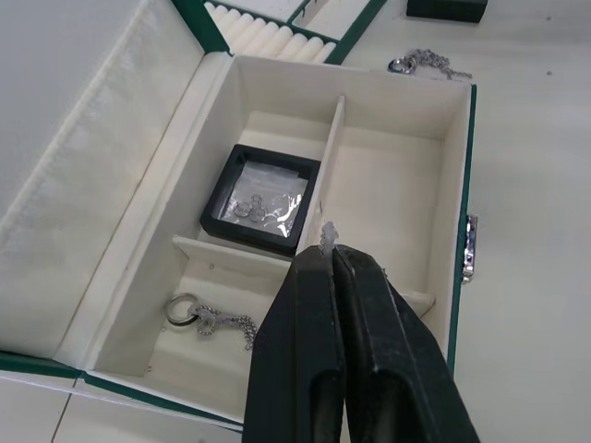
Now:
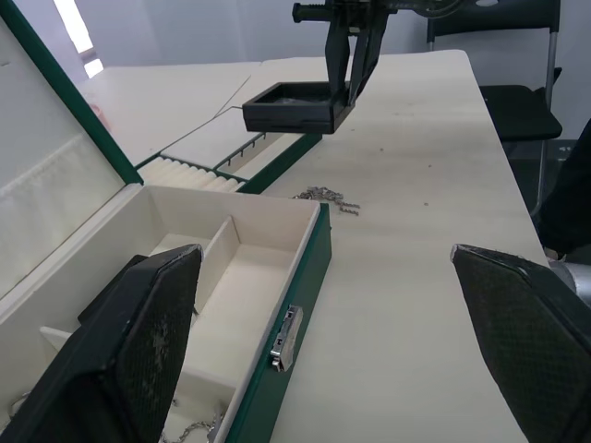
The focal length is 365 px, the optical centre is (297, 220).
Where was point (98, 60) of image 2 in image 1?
out of view
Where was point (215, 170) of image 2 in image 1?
[290, 24]
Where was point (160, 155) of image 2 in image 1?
out of view
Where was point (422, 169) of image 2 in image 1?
[540, 25]
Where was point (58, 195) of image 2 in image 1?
[147, 76]
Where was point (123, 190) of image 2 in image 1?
[205, 61]
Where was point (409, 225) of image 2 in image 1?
[532, 103]
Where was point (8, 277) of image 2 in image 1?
[125, 185]
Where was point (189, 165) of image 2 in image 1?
[253, 17]
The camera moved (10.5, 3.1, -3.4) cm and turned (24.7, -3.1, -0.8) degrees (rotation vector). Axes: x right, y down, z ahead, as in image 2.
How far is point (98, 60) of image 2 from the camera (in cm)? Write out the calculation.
Same point in image 1: out of view, so can't triangulate
Depth ≈ 112.6 cm
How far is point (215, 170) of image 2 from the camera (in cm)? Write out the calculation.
Same point in image 1: (290, 24)
Lens distortion: small
Corrected for the turn = (290, 24) rotated by (-24.7, 3.1, 0.8) degrees = (311, 197)
Disparity in x = 311 − 215 = 96 px
Pixels from centre = 311 − 297 = 14 px
Depth = (focal length × move right − pixels from centre × move ahead) ÷ disparity = (365 × 10.5 − 14 × (-3.4)) ÷ 96 = (3832.5 − (-47.6)) ÷ 96 = 3880.1 ÷ 96 = 40.4 cm
